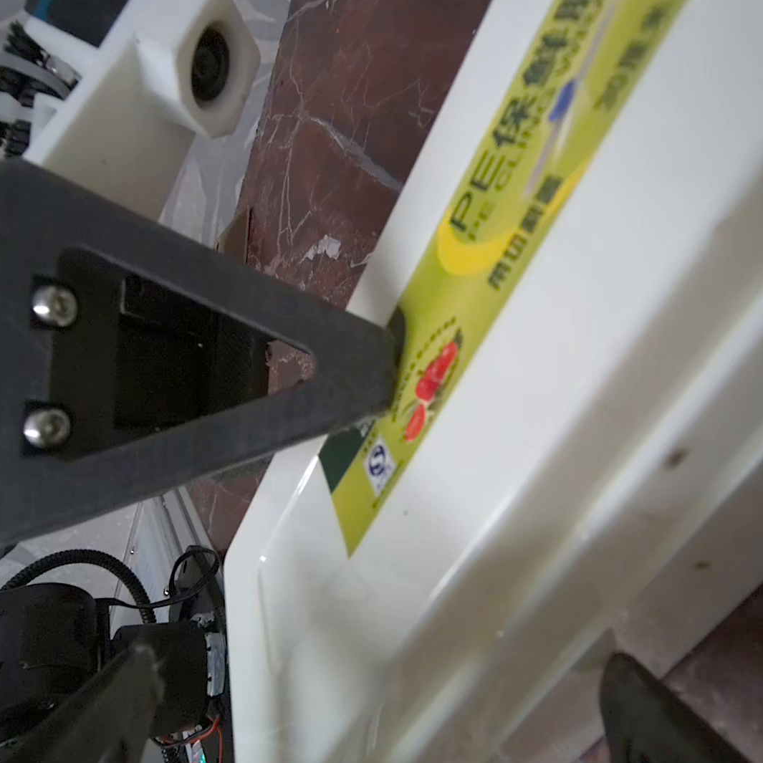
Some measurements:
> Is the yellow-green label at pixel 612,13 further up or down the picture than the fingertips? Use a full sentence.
In the picture, the yellow-green label at pixel 612,13 appears further up.
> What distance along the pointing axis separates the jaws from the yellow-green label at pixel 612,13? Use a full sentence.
The along-axis distance from the fingertips to the yellow-green label at pixel 612,13 works out to 2.4 centimeters.
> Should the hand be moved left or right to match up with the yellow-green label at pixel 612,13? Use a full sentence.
The yellow-green label at pixel 612,13 lies to the gripper's right.
